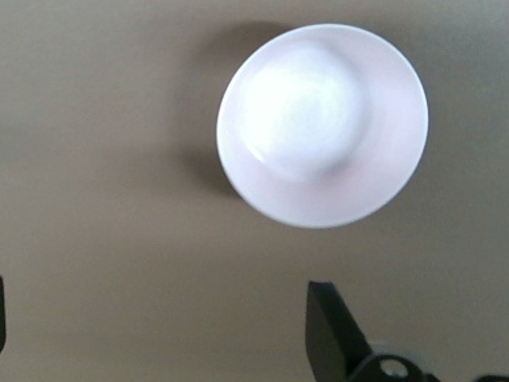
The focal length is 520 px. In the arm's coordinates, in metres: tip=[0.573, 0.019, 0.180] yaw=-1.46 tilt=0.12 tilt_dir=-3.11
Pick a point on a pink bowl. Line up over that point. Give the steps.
Pink bowl: pixel (322, 125)
Going straight down, the gripper lands at: (175, 154)
Offset right in the image ~ 0.097 m
Offset up in the image ~ 0.018 m
Image right, in the arm's axes = (cos(yaw), sin(yaw)) = (cos(-1.46), sin(-1.46)) = (0.111, -0.994)
Image up, in the arm's axes = (-sin(yaw), cos(yaw)) = (0.994, 0.111)
Move = offset right * image right + offset up * image up = 0.097 * (0.111, -0.994) + 0.018 * (0.994, 0.111) = (0.029, -0.094) m
Goal = tip + move = (0.573, 0.019) + (0.029, -0.094) = (0.602, -0.075) m
Distance to move = sqrt(0.029**2 + (-0.094)**2) = 0.098 m
Lined up to begin with (within 0.02 m)? 0.098 >= 0.02, so no
